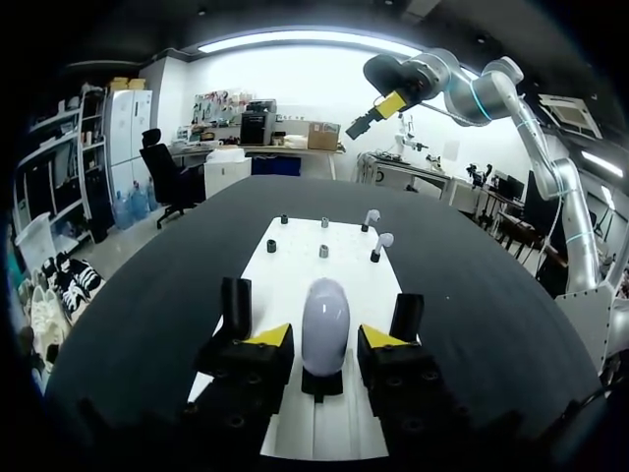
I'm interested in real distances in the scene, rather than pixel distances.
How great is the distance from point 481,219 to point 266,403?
327.6 cm

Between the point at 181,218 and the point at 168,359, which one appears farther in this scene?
the point at 181,218

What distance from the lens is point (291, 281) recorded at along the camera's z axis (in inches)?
7.59

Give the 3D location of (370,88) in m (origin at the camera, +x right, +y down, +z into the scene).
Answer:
(0.583, -2.267, 2.265)

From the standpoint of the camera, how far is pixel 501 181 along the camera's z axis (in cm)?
195.1

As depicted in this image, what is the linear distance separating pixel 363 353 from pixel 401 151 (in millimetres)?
2790

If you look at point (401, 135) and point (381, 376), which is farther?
point (401, 135)

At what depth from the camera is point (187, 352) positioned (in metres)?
0.11

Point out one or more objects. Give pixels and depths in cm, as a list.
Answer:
- black stand (323, 381): 9.1 cm
- earbud case (325, 320): 9.0 cm

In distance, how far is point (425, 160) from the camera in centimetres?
235.0

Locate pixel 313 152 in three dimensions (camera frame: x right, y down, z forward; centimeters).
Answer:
(-18.3, -109.0, 221.2)

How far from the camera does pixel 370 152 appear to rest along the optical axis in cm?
234.9

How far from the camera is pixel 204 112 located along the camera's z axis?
7.890 feet

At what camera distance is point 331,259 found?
0.23 metres

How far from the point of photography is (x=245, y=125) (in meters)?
2.15

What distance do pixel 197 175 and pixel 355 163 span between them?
6.911 feet

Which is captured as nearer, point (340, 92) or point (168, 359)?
point (168, 359)

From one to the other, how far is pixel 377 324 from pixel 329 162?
9.265 feet
